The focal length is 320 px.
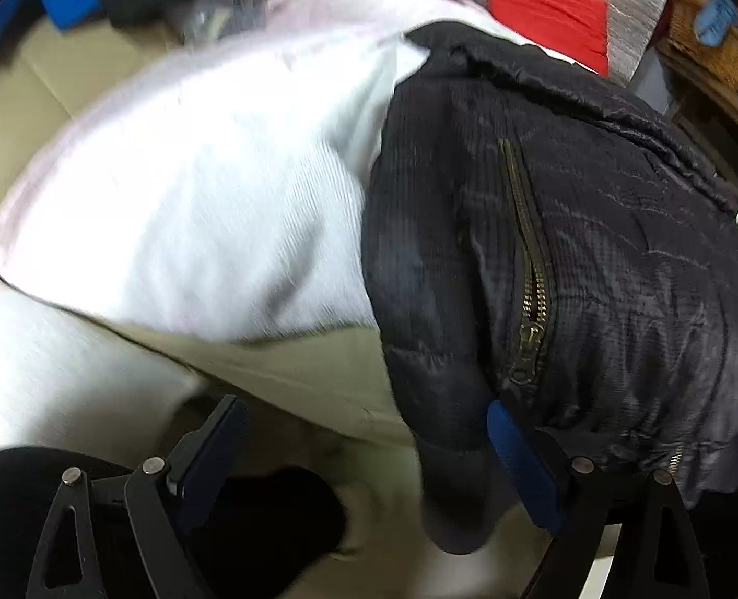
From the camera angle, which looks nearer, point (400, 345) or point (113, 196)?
point (400, 345)

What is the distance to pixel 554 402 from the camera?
12.0cm

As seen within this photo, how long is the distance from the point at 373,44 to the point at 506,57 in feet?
0.57

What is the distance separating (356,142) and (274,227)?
0.08 meters

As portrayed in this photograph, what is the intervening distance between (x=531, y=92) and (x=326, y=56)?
21.3 cm

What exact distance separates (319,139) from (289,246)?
73 millimetres

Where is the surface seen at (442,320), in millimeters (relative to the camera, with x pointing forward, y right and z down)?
(112, 26, 7)

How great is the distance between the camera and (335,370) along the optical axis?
0.469 feet

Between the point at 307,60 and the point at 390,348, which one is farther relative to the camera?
the point at 307,60

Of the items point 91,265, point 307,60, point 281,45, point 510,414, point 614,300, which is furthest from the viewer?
point 281,45

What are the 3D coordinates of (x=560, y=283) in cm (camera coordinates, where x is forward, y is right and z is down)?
(12.0, 8.2, -0.8)

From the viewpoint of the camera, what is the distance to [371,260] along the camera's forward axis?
126mm

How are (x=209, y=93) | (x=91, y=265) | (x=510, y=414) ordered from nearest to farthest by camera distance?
(x=510, y=414) < (x=91, y=265) < (x=209, y=93)

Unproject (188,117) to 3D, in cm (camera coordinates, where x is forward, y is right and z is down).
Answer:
(21.4, -15.6, -16.1)

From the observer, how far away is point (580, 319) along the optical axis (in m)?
0.12

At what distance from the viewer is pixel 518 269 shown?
0.407 ft

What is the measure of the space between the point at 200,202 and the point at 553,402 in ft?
0.70

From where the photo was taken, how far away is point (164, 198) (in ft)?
0.56

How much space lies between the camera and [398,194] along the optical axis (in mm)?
132

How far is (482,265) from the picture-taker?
0.413 feet

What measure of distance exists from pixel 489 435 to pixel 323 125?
0.19 m

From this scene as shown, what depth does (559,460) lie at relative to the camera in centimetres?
6.9

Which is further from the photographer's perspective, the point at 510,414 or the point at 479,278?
the point at 479,278
